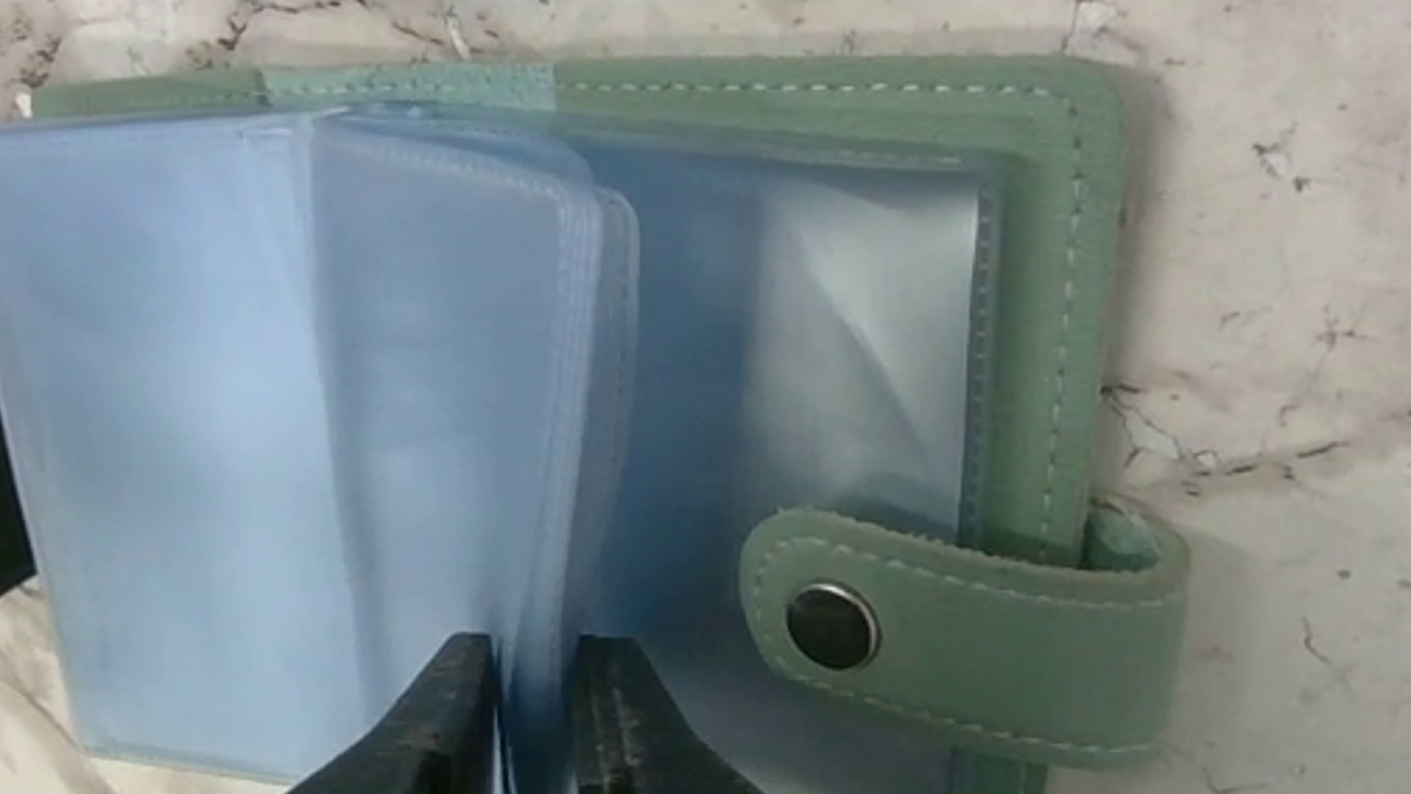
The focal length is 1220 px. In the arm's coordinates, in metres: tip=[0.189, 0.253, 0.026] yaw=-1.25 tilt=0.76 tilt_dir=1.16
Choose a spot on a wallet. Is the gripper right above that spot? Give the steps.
Wallet: at (557, 353)
Where the gripper would land: (540, 657)
Error right in the image: about 0.002 m
Error up in the image: about 0.039 m
Image right, in the arm's axes = (cos(yaw), sin(yaw)) = (cos(-1.25), sin(-1.25)) = (0.315, -0.949)
Image up, in the arm's axes = (-sin(yaw), cos(yaw)) = (0.949, 0.315)
Move = error right * image right + error up * image up = 0.002 * (0.315, -0.949) + 0.039 * (0.949, 0.315) = (0.038, 0.010) m
Goal = tip + move = (0.189, 0.253) + (0.038, 0.010) = (0.227, 0.263) m
Length of the move = sqrt(0.038^2 + 0.010^2) = 0.039 m
Lined up (within 0.02 m)? 0.039 >= 0.02, so no
